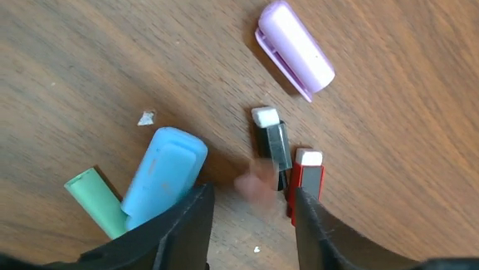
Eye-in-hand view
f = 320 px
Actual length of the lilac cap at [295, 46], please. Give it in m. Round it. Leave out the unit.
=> 0.04
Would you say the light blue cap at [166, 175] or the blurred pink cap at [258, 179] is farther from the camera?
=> blurred pink cap
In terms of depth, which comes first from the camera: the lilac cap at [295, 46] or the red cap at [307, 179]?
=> lilac cap
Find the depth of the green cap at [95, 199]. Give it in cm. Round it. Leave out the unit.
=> 13
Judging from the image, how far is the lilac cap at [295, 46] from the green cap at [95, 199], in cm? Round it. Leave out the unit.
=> 10
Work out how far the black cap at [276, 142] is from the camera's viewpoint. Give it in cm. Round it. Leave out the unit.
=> 15
